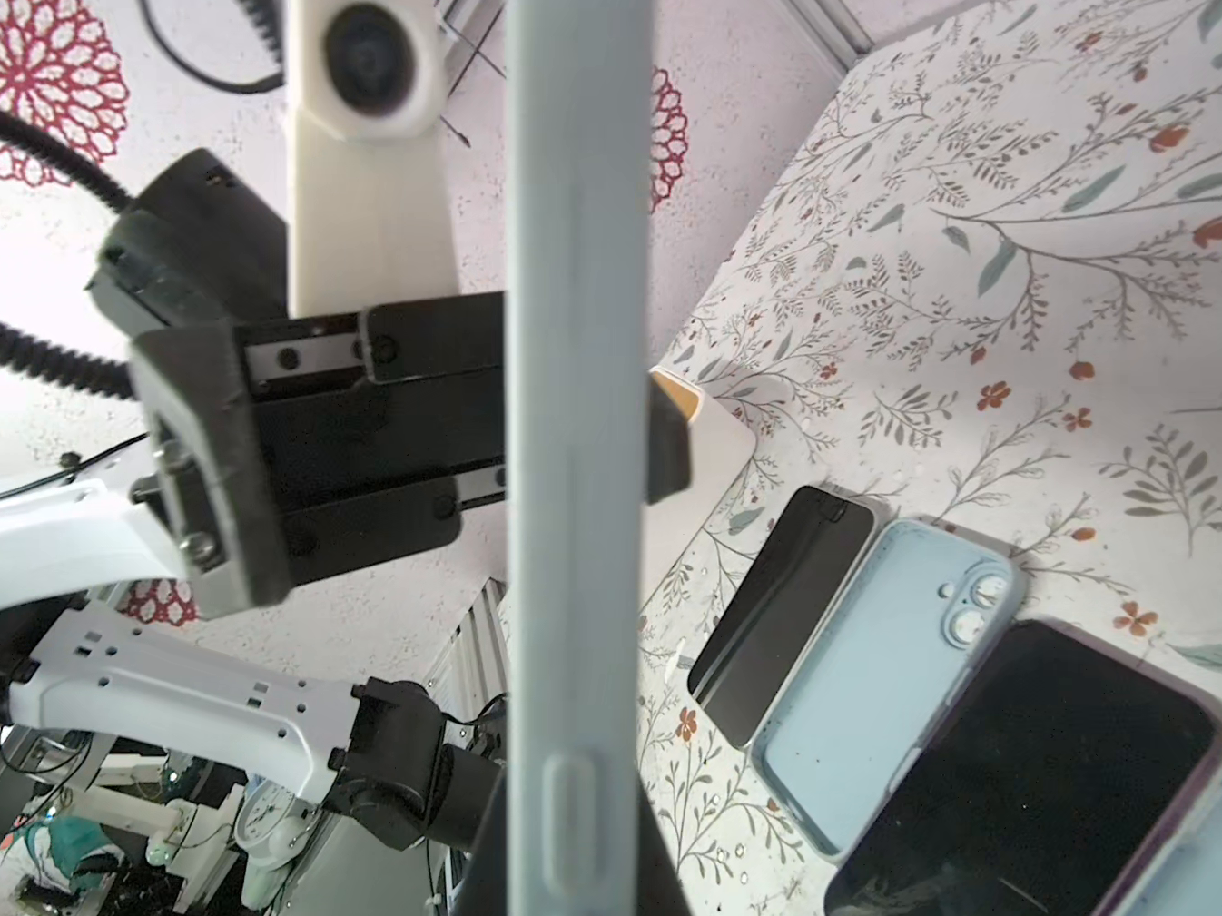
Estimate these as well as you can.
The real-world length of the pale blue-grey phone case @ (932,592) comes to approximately 151 mm.
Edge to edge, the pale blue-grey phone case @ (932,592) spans 71 mm.
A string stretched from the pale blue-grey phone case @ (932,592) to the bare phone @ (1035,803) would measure 94 mm.
